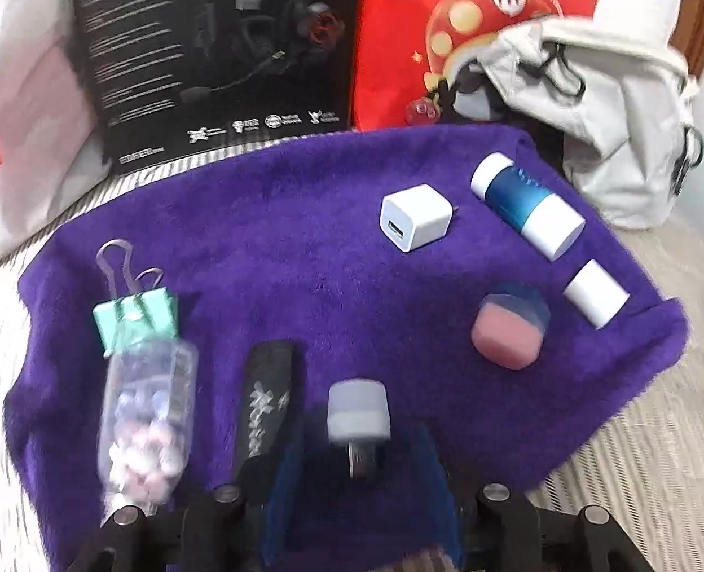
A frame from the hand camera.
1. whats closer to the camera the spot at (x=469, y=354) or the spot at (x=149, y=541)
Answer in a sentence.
Between the spot at (x=469, y=354) and the spot at (x=149, y=541), the lens is nearest to the spot at (x=149, y=541).
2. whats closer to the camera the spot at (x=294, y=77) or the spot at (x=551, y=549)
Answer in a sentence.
Between the spot at (x=294, y=77) and the spot at (x=551, y=549), the lens is nearest to the spot at (x=551, y=549).
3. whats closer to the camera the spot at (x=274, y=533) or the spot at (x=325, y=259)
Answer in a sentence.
Between the spot at (x=274, y=533) and the spot at (x=325, y=259), the lens is nearest to the spot at (x=274, y=533).
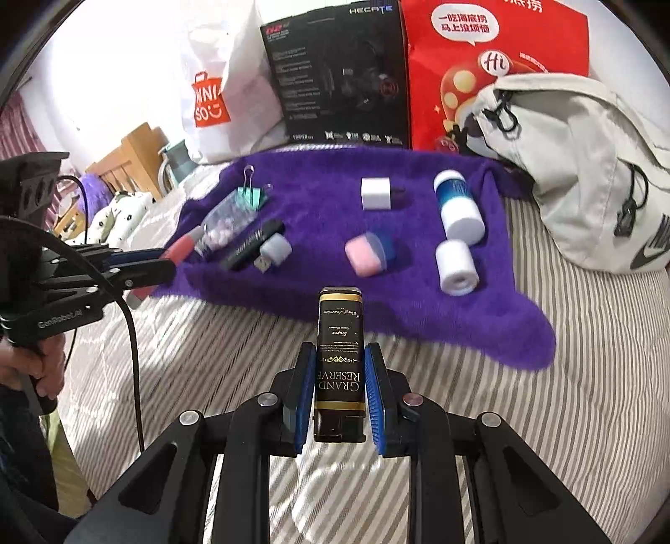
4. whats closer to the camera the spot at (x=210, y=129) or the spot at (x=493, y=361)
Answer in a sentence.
Between the spot at (x=210, y=129) and the spot at (x=493, y=361), the lens is nearest to the spot at (x=493, y=361).
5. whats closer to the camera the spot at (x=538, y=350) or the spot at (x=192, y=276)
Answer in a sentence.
Between the spot at (x=538, y=350) and the spot at (x=192, y=276), the lens is nearest to the spot at (x=538, y=350).
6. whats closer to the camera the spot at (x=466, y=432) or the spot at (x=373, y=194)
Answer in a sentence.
Between the spot at (x=466, y=432) and the spot at (x=373, y=194), the lens is nearest to the spot at (x=466, y=432).
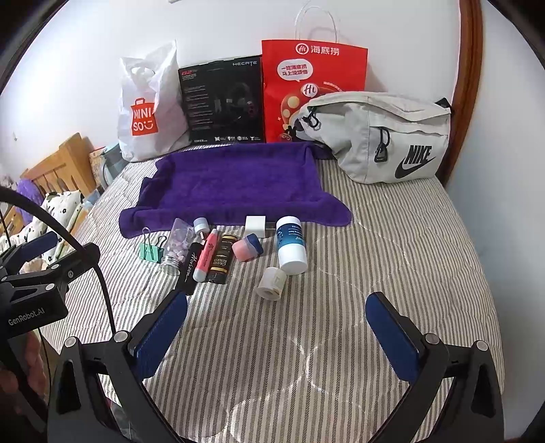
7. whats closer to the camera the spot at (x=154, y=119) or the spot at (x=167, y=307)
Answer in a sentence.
Between the spot at (x=154, y=119) and the spot at (x=167, y=307), the lens is nearest to the spot at (x=167, y=307).
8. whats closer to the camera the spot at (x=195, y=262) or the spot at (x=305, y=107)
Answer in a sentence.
Between the spot at (x=195, y=262) and the spot at (x=305, y=107), the lens is nearest to the spot at (x=195, y=262).
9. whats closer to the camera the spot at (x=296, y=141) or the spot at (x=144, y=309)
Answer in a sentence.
Between the spot at (x=296, y=141) and the spot at (x=144, y=309), the lens is nearest to the spot at (x=144, y=309).
